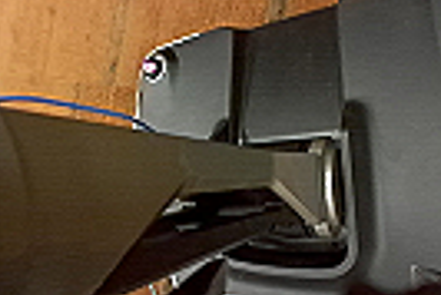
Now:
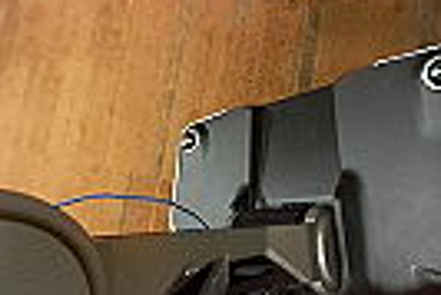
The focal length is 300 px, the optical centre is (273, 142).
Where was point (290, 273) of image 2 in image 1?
[297, 211]
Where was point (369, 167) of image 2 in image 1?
[380, 96]
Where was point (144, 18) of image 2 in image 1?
out of view
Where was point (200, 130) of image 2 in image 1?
[168, 56]
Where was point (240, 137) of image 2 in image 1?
[218, 64]
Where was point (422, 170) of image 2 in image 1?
out of view
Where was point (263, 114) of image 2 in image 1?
[246, 39]
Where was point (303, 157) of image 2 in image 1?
[295, 88]
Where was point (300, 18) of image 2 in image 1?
out of view
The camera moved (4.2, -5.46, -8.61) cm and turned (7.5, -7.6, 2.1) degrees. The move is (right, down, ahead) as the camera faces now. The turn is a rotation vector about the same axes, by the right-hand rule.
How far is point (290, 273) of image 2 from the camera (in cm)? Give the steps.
Same point in image 1: (297, 211)
Lens distortion: small
Without the rotation = (297, 211) rotated by (-7.5, 7.6, -2.1) degrees = (343, 254)
Disparity in x = 343 - 290 = 53 px
Pixels from centre = 343 - 273 = 70 px
Depth = (focal length * move right - pixels from centre * move ahead) / disparity = (300 * 4.2 - 70 * (-8.61)) / 53 = (1260 - (-602.7)) / 53 = 1862.7 / 53 = 35.1 cm
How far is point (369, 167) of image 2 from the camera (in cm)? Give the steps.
Same point in image 1: (380, 96)
Lens distortion: small
Without the rotation = (380, 96) rotated by (-7.5, 7.6, -2.1) degrees = (425, 129)
Disparity in x = 425 - 369 = 56 px
Pixels from centre = 425 - 273 = 152 px
Depth = (focal length * move right - pixels from centre * move ahead) / disparity = (300 * 4.2 - 152 * (-8.61)) / 56 = (1260 - (-1308.72)) / 56 = 2568.72 / 56 = 45.9 cm
